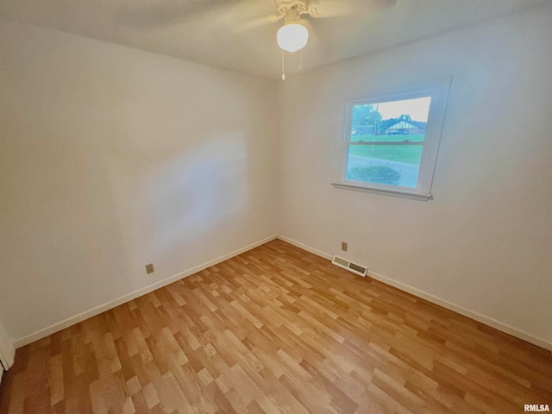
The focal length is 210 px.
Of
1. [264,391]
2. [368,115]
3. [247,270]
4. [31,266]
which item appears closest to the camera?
[264,391]

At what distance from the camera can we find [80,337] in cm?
182

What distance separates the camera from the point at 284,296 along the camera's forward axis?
2.28 meters

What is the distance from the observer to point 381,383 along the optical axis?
1.44 m

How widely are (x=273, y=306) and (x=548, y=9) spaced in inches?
117

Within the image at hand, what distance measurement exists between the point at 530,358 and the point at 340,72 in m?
2.98

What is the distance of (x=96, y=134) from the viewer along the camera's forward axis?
5.94 feet

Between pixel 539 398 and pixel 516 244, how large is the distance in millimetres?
997

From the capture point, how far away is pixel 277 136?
10.5 ft

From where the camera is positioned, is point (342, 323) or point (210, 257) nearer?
point (342, 323)

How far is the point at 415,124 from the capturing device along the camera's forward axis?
199cm

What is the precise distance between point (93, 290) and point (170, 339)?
923mm

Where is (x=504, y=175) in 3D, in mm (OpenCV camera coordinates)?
(1766, -243, 1642)

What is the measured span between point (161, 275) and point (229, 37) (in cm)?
245

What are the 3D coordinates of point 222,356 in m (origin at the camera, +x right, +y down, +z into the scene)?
(-0.42, 1.15, 1.64)

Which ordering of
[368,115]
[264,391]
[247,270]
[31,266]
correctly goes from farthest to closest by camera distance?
1. [247,270]
2. [368,115]
3. [31,266]
4. [264,391]

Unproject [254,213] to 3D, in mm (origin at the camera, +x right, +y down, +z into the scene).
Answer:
(-335, 98, 3238)

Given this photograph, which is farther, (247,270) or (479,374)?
(247,270)

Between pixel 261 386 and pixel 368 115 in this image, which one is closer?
pixel 261 386

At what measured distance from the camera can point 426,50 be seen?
5.94 feet

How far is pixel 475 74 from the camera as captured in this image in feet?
5.36

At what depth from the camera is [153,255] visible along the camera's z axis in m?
2.34

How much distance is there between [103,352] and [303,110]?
316 cm
